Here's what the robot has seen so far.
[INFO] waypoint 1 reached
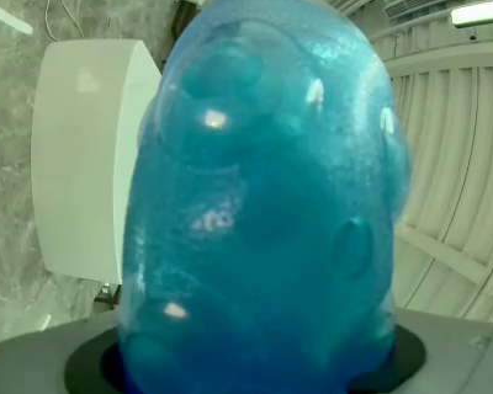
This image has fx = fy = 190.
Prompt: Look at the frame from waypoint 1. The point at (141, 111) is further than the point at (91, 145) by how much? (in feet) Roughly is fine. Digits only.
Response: 1

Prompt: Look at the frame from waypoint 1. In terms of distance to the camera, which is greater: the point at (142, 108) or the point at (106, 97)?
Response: point at (142, 108)

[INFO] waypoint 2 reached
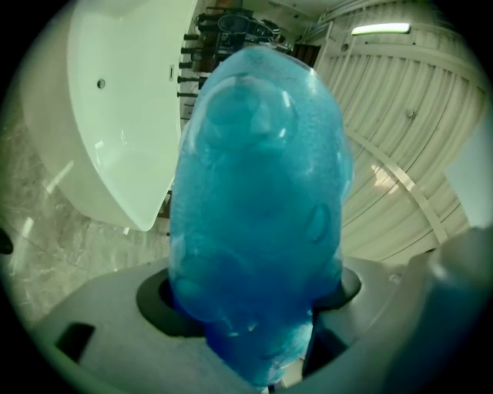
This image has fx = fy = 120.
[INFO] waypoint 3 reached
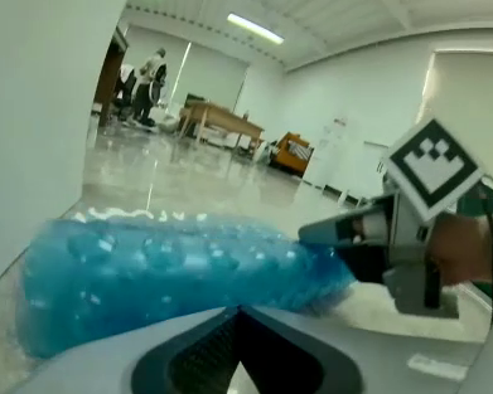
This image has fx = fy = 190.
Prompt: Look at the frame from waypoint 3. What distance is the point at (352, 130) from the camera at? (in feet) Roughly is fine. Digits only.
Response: 10

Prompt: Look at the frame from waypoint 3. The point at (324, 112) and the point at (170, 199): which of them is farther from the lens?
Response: point at (324, 112)

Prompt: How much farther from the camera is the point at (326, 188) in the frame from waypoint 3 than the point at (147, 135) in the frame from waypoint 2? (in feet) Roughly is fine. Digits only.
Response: 9

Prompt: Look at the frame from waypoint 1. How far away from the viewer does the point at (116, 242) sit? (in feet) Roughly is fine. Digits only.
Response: 4

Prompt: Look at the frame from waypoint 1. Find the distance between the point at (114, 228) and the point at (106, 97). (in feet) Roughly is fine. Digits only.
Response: 3

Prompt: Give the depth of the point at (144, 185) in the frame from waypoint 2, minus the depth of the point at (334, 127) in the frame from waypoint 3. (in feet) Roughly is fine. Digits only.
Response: -7

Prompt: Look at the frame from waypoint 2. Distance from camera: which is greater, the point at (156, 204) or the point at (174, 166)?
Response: point at (174, 166)

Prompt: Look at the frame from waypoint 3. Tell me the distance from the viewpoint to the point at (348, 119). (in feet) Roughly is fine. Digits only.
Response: 10

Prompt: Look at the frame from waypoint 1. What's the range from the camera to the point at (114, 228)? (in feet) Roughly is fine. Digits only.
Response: 4

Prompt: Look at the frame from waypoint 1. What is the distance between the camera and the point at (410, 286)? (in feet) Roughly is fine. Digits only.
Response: 5

